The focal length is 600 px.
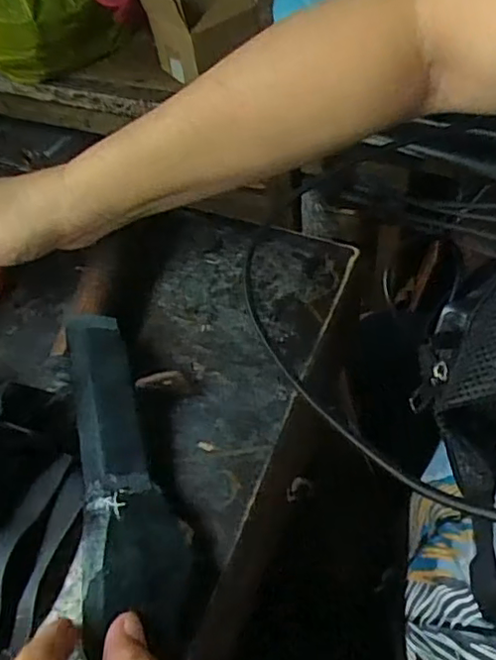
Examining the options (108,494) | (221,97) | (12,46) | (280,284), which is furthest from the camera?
(12,46)

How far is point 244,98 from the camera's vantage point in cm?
31.8

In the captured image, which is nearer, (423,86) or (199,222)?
(423,86)

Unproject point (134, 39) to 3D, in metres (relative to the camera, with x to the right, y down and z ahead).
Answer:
(-0.195, -0.501, 1.013)

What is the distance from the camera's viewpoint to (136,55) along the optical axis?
102.5 cm

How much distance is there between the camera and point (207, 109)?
0.321m

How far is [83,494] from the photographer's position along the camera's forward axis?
29.1 centimetres

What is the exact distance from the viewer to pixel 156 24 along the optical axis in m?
0.954

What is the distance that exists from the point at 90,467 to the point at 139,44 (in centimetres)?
91.9

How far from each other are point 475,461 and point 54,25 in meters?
1.012

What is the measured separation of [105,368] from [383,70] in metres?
0.214

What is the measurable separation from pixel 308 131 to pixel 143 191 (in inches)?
3.99

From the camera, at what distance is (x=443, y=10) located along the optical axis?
0.274 meters

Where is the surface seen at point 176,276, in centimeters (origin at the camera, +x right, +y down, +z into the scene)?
(-4.6, -3.5, 38.9)

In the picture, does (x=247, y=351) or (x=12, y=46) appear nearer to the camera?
(x=247, y=351)

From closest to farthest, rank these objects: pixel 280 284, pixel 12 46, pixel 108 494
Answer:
pixel 108 494, pixel 280 284, pixel 12 46

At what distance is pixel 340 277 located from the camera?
0.369 meters

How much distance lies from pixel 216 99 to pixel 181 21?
66.0 cm

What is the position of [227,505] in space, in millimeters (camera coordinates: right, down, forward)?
(-10, 87, 301)

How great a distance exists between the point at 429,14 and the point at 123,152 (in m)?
0.176

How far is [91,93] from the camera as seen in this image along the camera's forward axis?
1073 mm

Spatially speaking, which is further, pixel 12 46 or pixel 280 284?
pixel 12 46

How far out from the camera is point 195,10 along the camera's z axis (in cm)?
91.5
